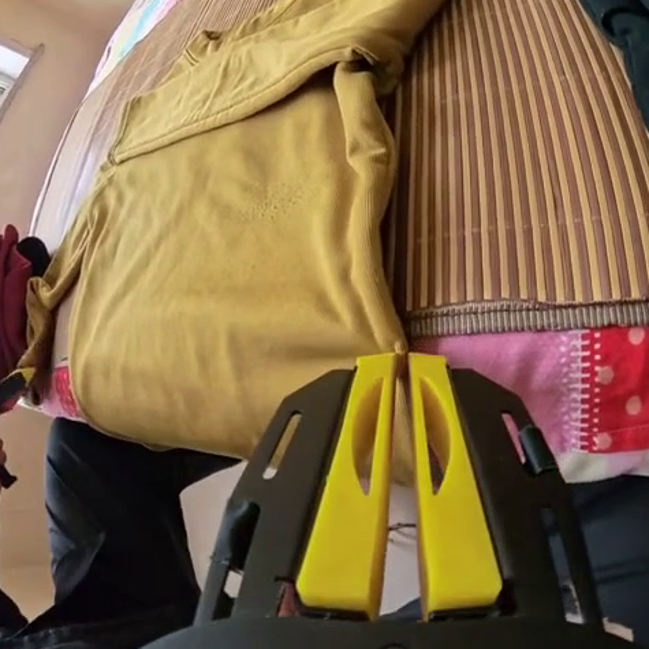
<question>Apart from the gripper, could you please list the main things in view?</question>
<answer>There is a mustard-coloured top, a striped bamboo mat, pink and red patterned fabric, some dark red cloth, part of a window and someone's dark trousers.</answer>
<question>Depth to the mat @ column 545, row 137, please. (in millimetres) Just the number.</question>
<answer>242</answer>
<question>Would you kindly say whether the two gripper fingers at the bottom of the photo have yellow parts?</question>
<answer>Yes, both gripper fingers have yellow parts.</answer>
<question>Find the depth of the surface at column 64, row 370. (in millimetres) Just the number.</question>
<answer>680</answer>
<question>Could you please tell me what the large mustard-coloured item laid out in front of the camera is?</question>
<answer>A long-sleeved top</answer>
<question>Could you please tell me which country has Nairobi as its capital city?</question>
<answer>Nairobi is the capital city of Kenya.</answer>
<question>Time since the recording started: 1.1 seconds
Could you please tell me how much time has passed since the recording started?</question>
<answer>1.1 seconds</answer>
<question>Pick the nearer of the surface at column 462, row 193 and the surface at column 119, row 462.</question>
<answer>surface at column 462, row 193</answer>
